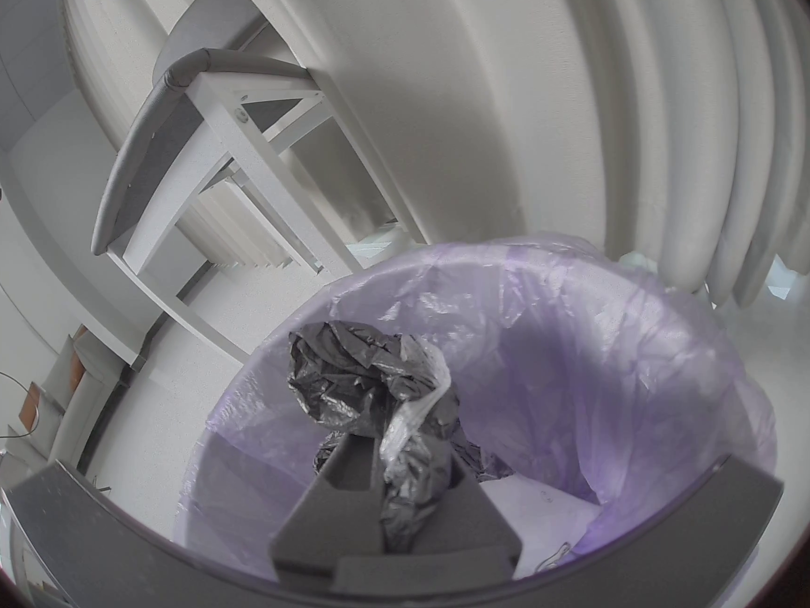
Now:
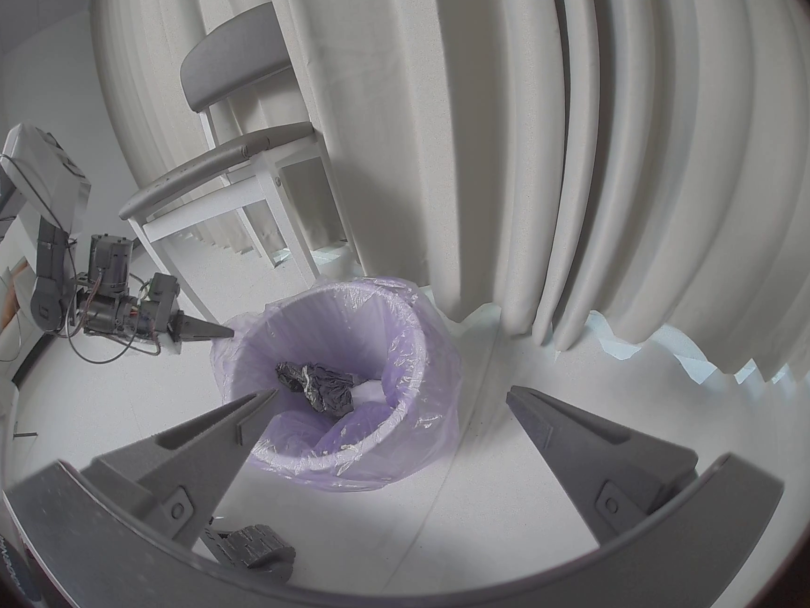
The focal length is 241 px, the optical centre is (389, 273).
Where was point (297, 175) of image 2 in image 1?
[311, 148]
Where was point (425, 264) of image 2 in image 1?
[519, 214]
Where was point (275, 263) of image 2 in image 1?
[317, 269]
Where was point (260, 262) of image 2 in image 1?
[302, 272]
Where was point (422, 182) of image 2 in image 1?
[488, 73]
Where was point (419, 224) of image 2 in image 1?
[499, 147]
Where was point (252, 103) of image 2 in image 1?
hidden
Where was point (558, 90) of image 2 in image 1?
out of view
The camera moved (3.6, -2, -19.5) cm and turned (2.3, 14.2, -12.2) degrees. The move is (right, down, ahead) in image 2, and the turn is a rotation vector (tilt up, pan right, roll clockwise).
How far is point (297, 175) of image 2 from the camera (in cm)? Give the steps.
In image 1: (311, 148)
Lens distortion: too large to triangulate
Estimated depth: about 68.5 cm
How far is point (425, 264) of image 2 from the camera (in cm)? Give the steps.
In image 1: (519, 214)
Lens distortion: too large to triangulate
Estimated depth: about 56.3 cm
